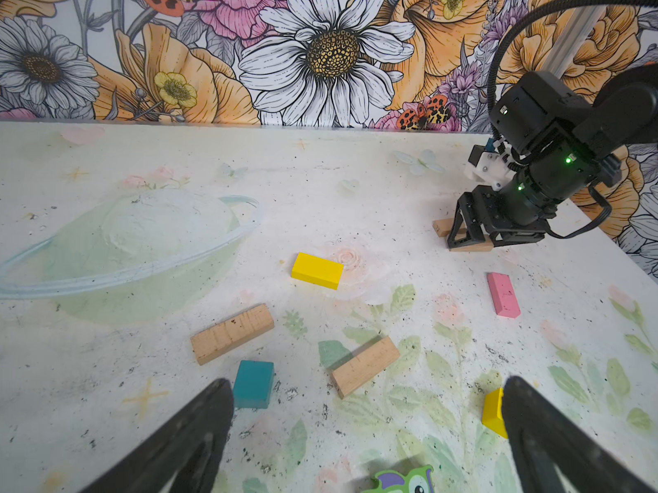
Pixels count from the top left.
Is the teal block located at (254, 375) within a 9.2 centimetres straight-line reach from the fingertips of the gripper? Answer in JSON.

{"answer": false}

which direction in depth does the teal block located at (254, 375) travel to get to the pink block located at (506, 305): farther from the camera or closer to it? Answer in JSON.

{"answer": "farther"}

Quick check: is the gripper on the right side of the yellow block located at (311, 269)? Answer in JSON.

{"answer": true}

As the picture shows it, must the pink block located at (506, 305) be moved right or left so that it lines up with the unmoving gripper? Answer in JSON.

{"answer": "left"}

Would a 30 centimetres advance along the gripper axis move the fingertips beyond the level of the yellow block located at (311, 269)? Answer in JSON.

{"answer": true}

